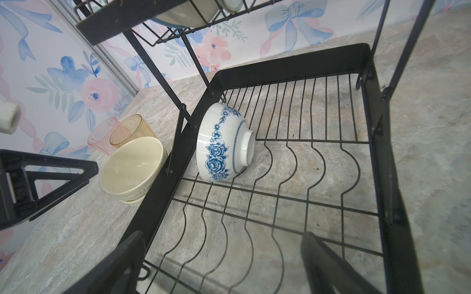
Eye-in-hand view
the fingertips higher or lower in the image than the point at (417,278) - higher
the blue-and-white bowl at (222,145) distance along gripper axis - 4.8 inches
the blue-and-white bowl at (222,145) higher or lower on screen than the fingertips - higher
